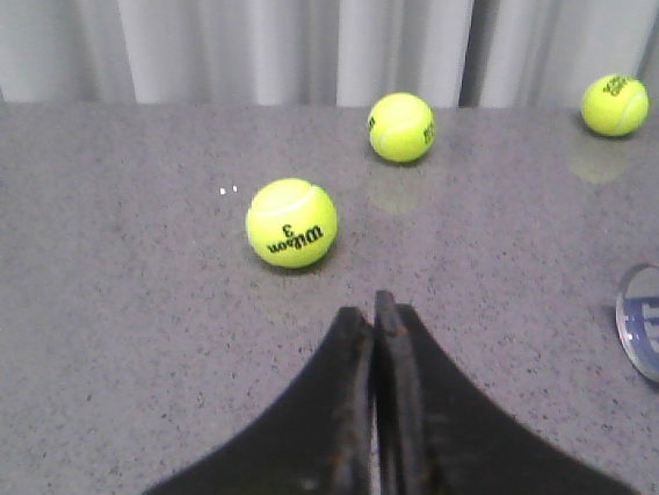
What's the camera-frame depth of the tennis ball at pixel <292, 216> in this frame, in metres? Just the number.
0.405

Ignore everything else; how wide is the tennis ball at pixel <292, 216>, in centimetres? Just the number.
6.6

